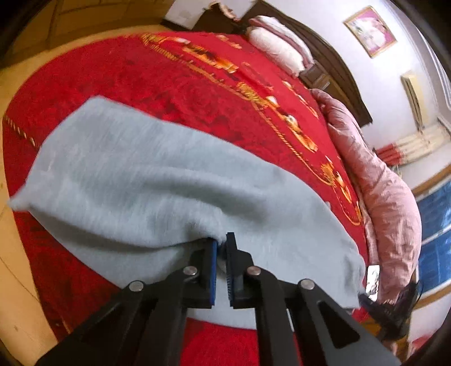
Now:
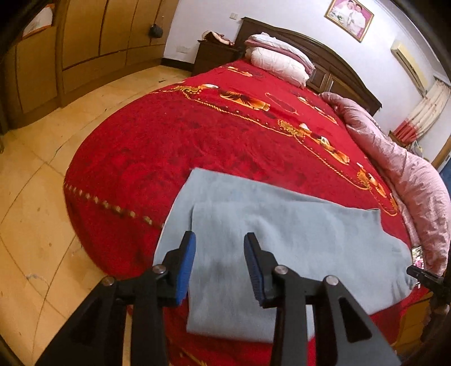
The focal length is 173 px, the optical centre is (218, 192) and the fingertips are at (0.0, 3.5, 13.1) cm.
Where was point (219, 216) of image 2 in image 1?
[94, 143]
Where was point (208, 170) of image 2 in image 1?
[109, 99]
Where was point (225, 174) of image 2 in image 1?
[122, 104]
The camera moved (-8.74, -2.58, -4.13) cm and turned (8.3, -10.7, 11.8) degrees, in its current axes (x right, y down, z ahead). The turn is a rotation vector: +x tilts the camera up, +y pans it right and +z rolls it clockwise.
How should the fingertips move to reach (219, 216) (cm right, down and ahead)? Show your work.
In image 1: (94, 143)
Lens distortion: too large to triangulate
Depth by eye: about 17.4 cm
Right of the camera = (x - centre x) * depth / focal length = (219 - 218) * 17.4 / 173 = 0.1 cm
Down from the camera = (y - centre y) * depth / focal length = (216 - 192) * 17.4 / 173 = 2.4 cm
From the fingertips = (right, down, depth) - fingertips = (0.1, 2.4, 17.4) - (0.0, 3.5, 13.1) = (0.1, -1.1, 4.3) cm
Would closing now pinch that exact spot? no
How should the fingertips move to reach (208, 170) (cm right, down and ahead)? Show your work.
In image 1: (109, 99)
Lens distortion: too large to triangulate
Depth by eye: about 19.9 cm
Right of the camera = (x - centre x) * depth / focal length = (208 - 218) * 19.9 / 173 = -1.2 cm
Down from the camera = (y - centre y) * depth / focal length = (170 - 192) * 19.9 / 173 = -2.5 cm
From the fingertips = (right, down, depth) - fingertips = (-1.2, -2.5, 19.9) - (0.0, 3.5, 13.1) = (-1.2, -6.0, 6.8) cm
Would closing now pinch that exact spot? no
